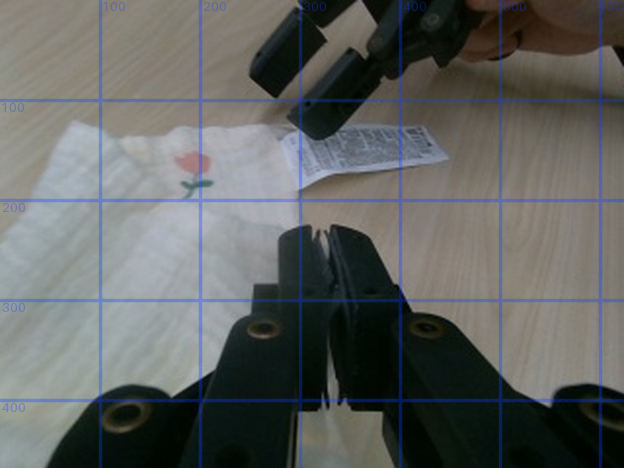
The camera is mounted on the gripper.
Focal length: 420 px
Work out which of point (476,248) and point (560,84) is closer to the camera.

point (476,248)

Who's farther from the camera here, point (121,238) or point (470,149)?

point (470,149)

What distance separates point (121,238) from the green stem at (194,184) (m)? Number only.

0.043

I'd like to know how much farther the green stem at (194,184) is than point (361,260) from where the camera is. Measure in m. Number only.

0.109

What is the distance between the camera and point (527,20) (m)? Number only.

0.225

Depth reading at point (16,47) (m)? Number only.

0.237

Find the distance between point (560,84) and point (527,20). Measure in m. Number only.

0.097

